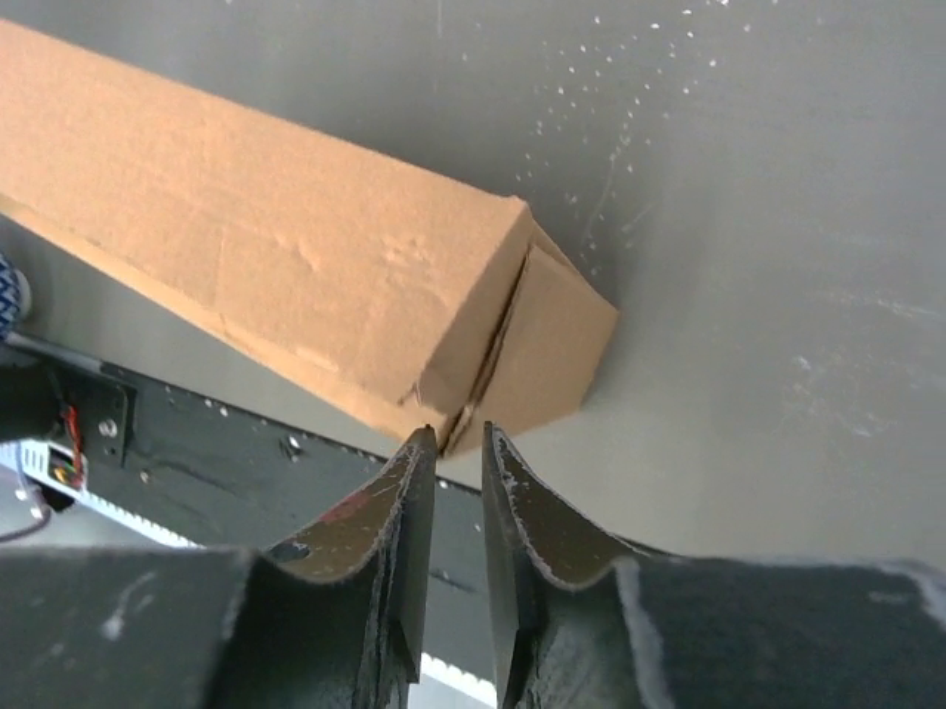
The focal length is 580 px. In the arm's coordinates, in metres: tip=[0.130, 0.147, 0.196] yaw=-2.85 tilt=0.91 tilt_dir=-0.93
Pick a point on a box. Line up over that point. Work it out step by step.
Box: at (408, 294)
Going straight down, the gripper lands at: (599, 385)
Offset right in the picture ≈ -0.012 m
Offset up in the picture ≈ 0.037 m
Picture right, in the arm's axes = (cos(yaw), sin(yaw)) = (cos(-2.85), sin(-2.85)) = (-0.958, -0.287)
Picture up, in the arm's axes = (-sin(yaw), cos(yaw)) = (0.287, -0.958)
Move = offset right · picture right + offset up · picture up = -0.012 · (-0.958, -0.287) + 0.037 · (0.287, -0.958) = (0.022, -0.032) m
New position = tip + move = (0.130, 0.147) + (0.022, -0.032) = (0.152, 0.115) m
Distance to move = √(0.022² + (-0.032)²) = 0.039 m
Lined up to begin with (within 0.02 m)? 0.039 ≥ 0.02, so no
